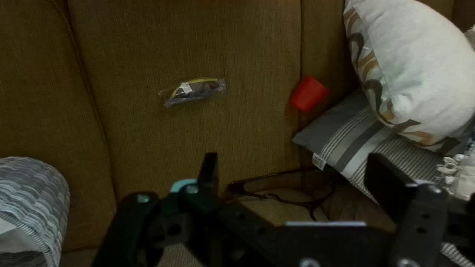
Input: 3 cm: is the red cup located at (310, 92) wider than that?
[A] Yes [B] No
Output: [A]
